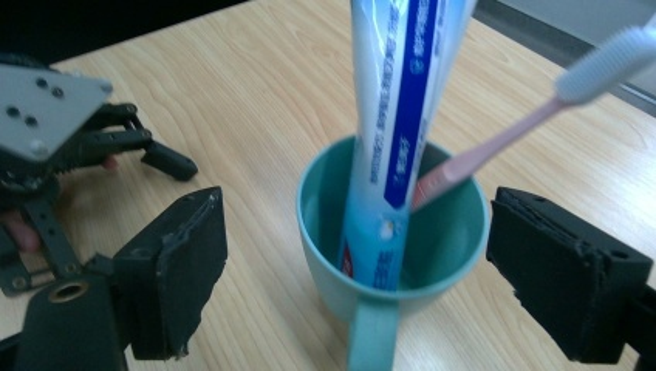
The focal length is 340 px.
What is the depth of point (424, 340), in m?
0.212
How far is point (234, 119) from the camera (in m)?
0.327
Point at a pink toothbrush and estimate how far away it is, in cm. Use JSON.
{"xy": [625, 54], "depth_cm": 10.5}
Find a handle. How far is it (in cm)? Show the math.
Location: (375, 325)
Edge pixels: (349, 334), (394, 336)
Size in pixels = √((394 - 349)² + (336 - 334)²) = 45 px
Actual size ≈ 1.8 cm
Depth = focal length · actual size / size in pixels = 340 · 1.8 / 45 = 13.6 cm
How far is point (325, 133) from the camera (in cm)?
31.5
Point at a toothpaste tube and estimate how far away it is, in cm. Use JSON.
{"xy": [409, 31], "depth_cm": 12.7}
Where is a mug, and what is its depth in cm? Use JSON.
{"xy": [447, 232], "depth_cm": 18.6}
